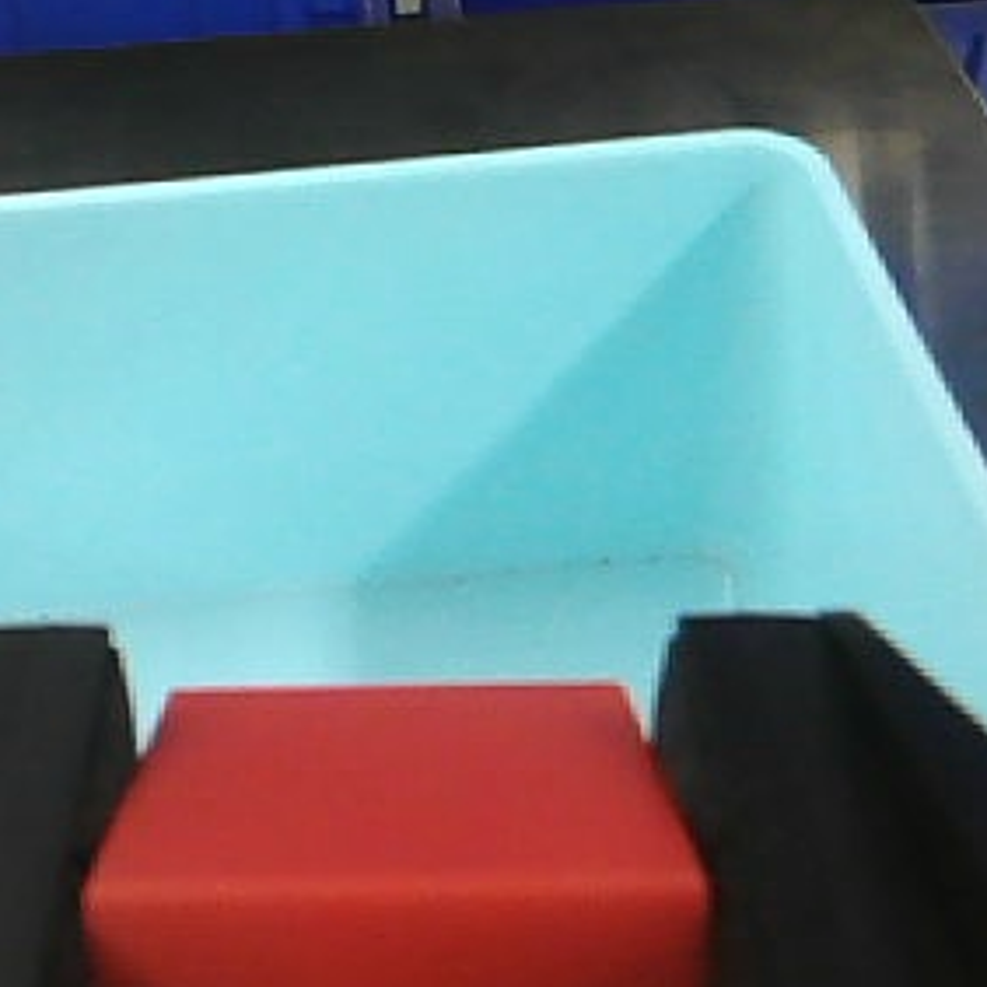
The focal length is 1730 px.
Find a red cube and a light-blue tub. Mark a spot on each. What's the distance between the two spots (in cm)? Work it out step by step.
Red cube: pixel (390, 915), depth ≈ 9.2 cm
Light-blue tub: pixel (435, 418), depth ≈ 34.8 cm
Difference across the image ≈ 1.0 cm
Depth difference = 34.8 - 9.2 = 25.6 cm
Distance = sqrt(difference across the image^2 + depth difference^2) = sqrt(1.0^2 + 25.6^2) = 25.6 cm
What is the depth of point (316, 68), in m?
0.552
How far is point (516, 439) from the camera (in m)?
0.353
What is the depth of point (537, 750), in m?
0.109
